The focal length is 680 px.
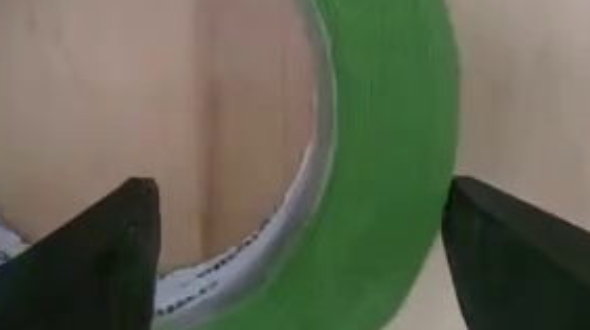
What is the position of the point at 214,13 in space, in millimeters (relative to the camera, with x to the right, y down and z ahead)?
(-15, -28, 122)

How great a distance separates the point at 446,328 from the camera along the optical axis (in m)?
0.133

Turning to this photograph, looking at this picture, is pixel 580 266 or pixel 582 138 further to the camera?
pixel 582 138

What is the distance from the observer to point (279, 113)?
0.412 ft

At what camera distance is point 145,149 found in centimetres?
12.8

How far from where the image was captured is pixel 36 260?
0.076m

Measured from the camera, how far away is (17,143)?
129 millimetres

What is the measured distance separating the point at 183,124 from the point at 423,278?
0.053 metres

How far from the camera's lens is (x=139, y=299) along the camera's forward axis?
91 mm

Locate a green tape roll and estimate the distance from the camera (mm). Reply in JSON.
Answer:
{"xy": [95, 55], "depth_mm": 125}

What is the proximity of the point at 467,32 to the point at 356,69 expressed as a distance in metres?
0.033

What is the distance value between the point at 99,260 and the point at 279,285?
0.120 feet

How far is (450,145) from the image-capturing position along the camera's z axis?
0.333 ft

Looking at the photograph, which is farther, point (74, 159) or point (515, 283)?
point (74, 159)

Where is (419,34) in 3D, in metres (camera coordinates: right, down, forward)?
(0.018, -0.019, 0.098)

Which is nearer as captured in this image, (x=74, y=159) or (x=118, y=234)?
(x=118, y=234)

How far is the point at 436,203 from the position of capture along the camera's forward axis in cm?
10.3
